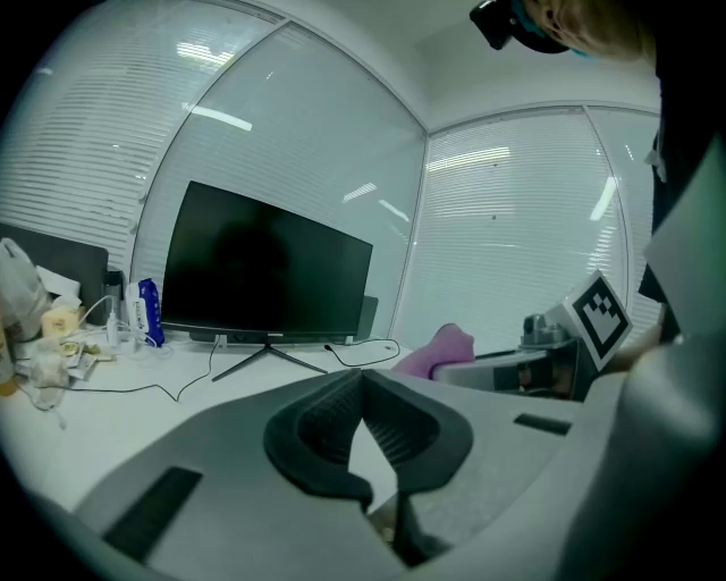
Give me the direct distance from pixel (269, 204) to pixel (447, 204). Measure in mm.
977
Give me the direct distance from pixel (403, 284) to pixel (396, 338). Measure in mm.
364
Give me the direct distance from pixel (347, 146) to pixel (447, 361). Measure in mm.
924
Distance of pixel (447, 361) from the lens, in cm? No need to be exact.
15
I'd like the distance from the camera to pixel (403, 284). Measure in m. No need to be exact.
1.10
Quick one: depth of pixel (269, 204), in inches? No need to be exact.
16
